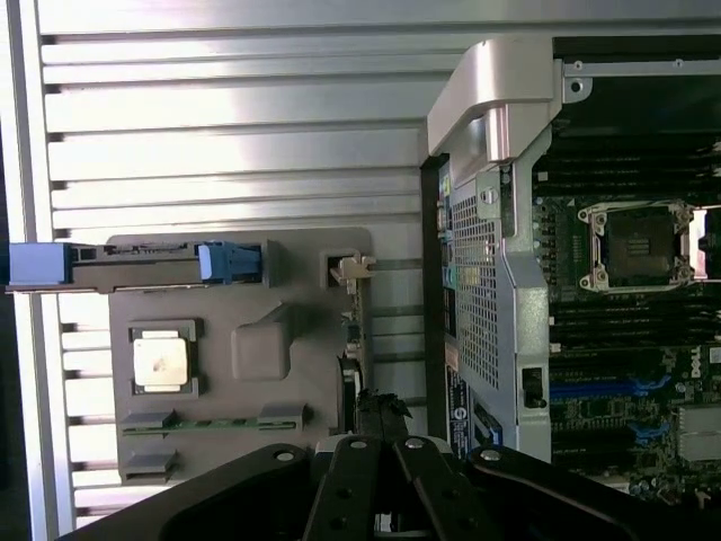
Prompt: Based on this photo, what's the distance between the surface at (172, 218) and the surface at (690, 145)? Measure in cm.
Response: 43.2 cm

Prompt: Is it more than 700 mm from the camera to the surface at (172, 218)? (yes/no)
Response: No

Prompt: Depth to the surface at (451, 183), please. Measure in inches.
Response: 12.7 in

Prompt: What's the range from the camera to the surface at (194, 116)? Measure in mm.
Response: 368 mm

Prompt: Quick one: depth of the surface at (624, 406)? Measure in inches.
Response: 14.6 in

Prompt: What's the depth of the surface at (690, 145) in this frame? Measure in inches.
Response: 14.1 in

